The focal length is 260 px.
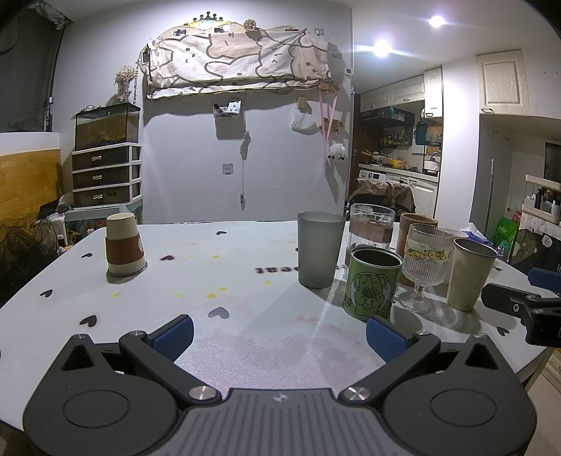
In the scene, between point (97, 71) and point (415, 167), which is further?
point (415, 167)

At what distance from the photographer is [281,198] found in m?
1.359

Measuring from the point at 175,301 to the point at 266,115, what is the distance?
1.138 metres

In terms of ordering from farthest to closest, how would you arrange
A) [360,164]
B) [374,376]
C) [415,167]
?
[360,164], [415,167], [374,376]

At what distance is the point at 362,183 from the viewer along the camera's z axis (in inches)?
53.76

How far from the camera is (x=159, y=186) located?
1225 millimetres

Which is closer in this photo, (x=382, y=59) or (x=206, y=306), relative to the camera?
(x=206, y=306)

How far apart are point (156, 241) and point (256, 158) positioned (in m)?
0.839

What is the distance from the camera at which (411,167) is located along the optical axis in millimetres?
2756

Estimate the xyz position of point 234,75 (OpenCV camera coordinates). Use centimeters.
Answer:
(-22.1, -88.0, 104.3)

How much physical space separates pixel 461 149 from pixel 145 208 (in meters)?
2.194

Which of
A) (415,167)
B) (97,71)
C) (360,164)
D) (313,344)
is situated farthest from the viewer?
(360,164)

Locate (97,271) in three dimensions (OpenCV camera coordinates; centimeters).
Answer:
(-35.5, 3.2, 41.8)

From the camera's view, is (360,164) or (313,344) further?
(360,164)

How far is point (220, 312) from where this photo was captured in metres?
0.337

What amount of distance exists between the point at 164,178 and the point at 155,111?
362 mm

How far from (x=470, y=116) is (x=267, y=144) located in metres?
1.546

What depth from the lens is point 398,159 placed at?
294.3 centimetres

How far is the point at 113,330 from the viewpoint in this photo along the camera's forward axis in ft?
0.897

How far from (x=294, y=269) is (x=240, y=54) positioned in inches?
46.56

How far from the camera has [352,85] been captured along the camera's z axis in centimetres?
117.5

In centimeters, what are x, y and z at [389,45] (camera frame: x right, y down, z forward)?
(86.2, -165.2, 141.2)

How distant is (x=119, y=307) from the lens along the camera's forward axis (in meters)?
0.321
